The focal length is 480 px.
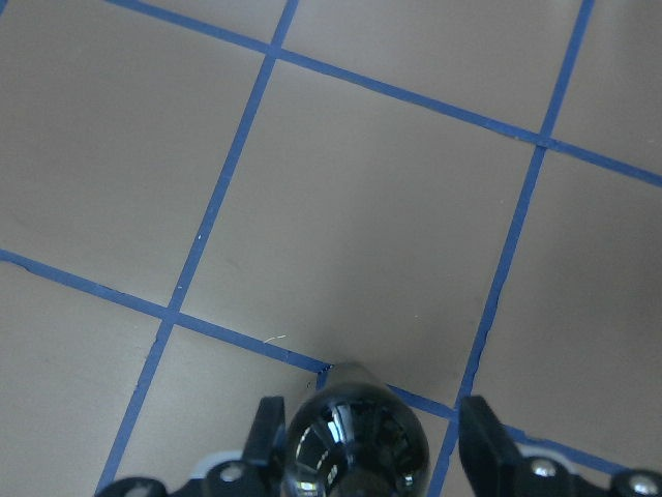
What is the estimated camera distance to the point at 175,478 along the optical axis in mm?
369

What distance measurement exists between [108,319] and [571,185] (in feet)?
1.31

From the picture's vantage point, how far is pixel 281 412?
149 mm

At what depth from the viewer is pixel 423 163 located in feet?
1.33

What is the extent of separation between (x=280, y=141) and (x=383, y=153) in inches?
3.44

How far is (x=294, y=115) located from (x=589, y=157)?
0.25 metres

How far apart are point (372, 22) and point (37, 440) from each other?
44.1 cm

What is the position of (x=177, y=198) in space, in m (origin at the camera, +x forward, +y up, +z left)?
(0.398, 0.041, 0.131)

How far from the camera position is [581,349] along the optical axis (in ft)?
1.27

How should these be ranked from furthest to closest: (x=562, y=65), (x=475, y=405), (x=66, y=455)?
(x=562, y=65), (x=66, y=455), (x=475, y=405)

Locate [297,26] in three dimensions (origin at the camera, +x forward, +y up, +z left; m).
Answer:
(0.420, 0.194, 0.033)

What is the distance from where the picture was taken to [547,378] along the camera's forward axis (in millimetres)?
383

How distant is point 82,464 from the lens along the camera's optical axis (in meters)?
0.37

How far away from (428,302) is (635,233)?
7.26 inches

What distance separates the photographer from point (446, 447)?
374 mm

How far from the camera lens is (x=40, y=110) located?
40.6 cm

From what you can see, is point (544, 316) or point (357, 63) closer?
point (544, 316)

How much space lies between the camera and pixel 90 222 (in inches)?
15.51

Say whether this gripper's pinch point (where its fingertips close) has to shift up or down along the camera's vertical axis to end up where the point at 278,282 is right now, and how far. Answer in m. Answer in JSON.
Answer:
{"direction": "up", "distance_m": 0.030}

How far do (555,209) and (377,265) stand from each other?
0.519 feet

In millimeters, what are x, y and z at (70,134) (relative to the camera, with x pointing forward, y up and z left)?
(404, 96, 224)

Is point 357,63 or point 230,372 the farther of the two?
point 357,63

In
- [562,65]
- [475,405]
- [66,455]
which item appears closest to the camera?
[475,405]

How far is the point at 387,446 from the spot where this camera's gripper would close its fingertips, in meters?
0.06

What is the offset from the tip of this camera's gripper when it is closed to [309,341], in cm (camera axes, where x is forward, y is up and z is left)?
(22.3, -1.7, 3.2)

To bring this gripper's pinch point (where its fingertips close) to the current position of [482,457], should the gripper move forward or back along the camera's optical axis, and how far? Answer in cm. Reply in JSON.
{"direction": "back", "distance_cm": 2.9}

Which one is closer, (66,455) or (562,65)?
(66,455)
